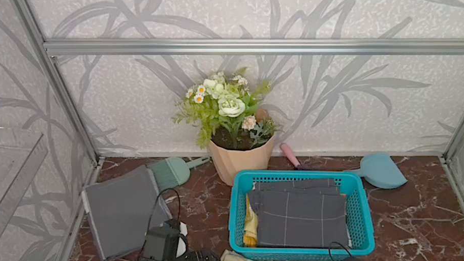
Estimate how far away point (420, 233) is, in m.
1.048
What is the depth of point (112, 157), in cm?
125.7
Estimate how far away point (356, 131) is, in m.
1.214
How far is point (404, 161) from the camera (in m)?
1.231
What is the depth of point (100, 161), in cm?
125.0
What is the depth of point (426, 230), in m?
1.054
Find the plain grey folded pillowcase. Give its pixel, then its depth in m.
(130, 199), 1.103 m
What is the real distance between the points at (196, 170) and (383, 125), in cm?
61.6
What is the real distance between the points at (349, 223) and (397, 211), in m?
0.170
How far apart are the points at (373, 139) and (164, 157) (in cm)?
69.4
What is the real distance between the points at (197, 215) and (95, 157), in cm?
43.7
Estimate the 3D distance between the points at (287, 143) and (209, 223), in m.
0.385
